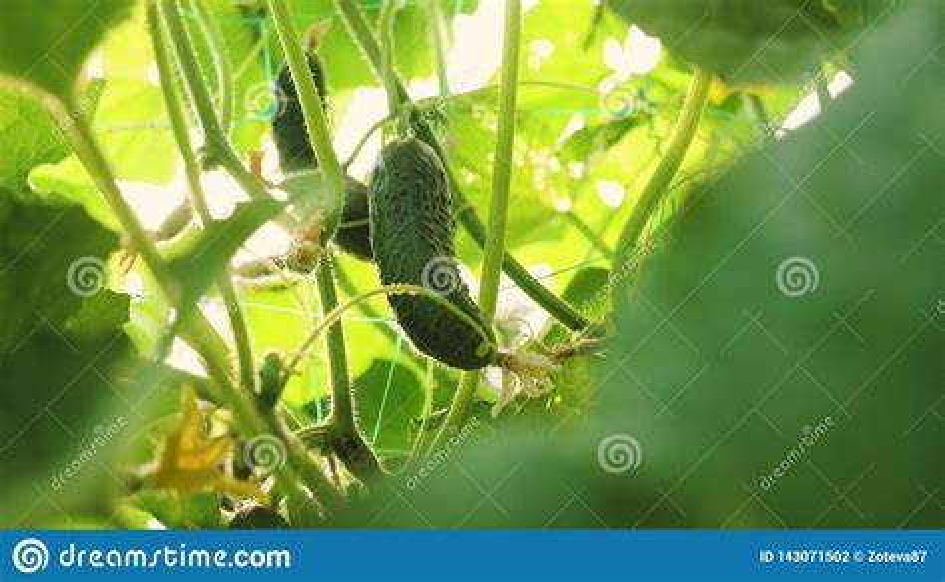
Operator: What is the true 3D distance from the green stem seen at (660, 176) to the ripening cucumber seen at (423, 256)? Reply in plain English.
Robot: distance from the green stem seen at (660, 176) to the ripening cucumber seen at (423, 256) is roughly 132 millimetres
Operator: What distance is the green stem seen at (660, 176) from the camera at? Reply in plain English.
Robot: From where the picture was taken, the green stem seen at (660, 176) is about 918 millimetres away.
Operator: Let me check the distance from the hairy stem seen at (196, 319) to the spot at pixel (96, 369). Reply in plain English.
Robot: The hairy stem seen at (196, 319) and the spot at pixel (96, 369) are 59 millimetres apart.
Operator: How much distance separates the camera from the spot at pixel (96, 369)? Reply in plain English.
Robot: In camera coordinates, the spot at pixel (96, 369) has a depth of 885 millimetres.
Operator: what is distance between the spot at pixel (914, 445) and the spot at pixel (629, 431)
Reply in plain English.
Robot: Taking depth into account, the spot at pixel (914, 445) and the spot at pixel (629, 431) are 132 millimetres apart.
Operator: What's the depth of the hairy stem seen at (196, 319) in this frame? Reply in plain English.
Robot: Looking through the camera, the hairy stem seen at (196, 319) is about 855 millimetres away.
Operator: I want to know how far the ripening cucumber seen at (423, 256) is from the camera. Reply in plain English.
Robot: The camera's distance to the ripening cucumber seen at (423, 256) comes out to 845 millimetres.
